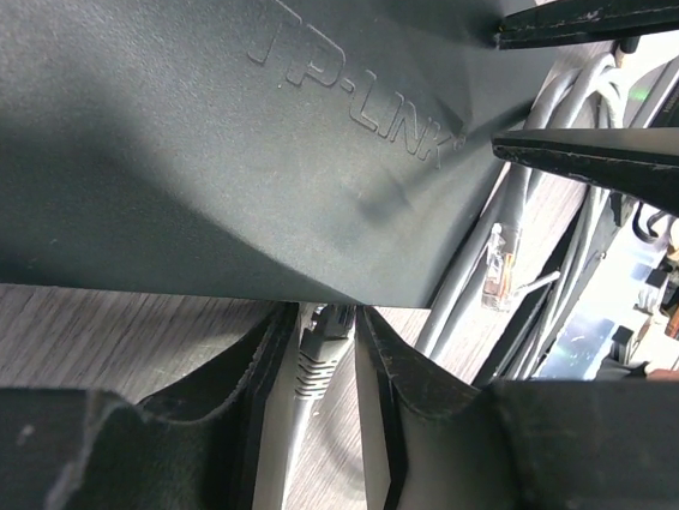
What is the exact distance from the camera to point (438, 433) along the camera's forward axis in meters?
0.046

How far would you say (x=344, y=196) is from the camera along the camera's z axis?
110mm

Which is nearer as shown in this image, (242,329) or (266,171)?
(266,171)

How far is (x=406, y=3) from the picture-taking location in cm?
9.9

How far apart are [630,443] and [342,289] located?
9.5 cm

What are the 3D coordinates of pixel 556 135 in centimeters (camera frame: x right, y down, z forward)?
(5.7, -3.1, 12.3)

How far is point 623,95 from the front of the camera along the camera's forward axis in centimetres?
25.8

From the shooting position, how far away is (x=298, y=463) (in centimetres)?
20.3

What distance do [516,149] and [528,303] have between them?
0.871ft

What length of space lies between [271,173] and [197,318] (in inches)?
2.16

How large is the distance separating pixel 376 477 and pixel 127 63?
0.079m

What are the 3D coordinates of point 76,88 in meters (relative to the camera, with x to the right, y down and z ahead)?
(-0.035, -0.022, 0.061)

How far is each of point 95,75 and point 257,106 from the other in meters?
0.028

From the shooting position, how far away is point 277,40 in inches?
3.17

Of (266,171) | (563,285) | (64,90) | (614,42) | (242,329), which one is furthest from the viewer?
(563,285)

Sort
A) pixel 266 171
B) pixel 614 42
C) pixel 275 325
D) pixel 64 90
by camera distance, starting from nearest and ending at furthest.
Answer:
pixel 64 90, pixel 266 171, pixel 275 325, pixel 614 42

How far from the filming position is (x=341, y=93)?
96 mm

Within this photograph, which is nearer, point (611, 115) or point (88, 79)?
point (88, 79)

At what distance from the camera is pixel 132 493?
0.037m

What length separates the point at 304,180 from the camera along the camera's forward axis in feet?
0.323

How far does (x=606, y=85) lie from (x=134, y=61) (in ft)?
0.798

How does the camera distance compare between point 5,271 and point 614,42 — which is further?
point 614,42

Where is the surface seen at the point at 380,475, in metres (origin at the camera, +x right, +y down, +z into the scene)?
(0.007, 0.035, 0.075)
